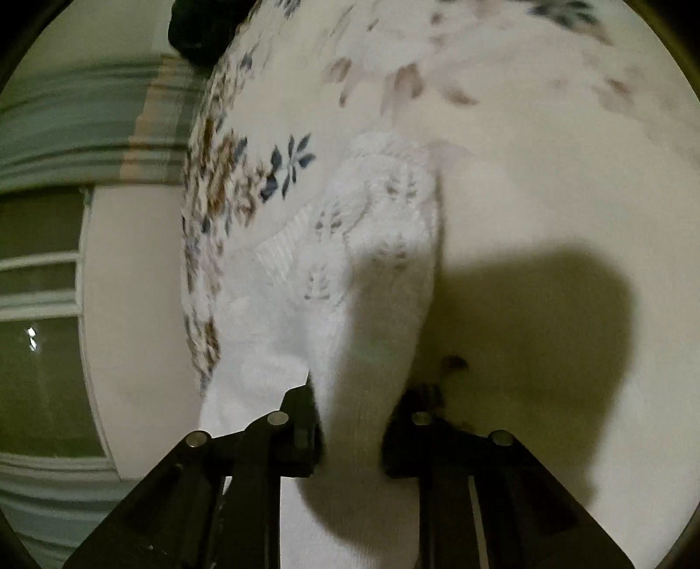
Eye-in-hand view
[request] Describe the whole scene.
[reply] A black two-jaw gripper is at a white knitted garment with a small leaf-like openwork pattern, lying on a cream fabric surface with blue and brown flowers. A window with pale frames and striped blue-green curtains appears sideways on the left. A dark shadow falls across the fabric to the right of the garment.
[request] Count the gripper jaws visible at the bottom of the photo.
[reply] There are two gripper jaws.
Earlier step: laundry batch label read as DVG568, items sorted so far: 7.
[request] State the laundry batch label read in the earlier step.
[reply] DVG568
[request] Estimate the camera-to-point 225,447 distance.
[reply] 6.7 cm.
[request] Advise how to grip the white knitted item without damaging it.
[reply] Pinch gently, avoid snagging the knit.
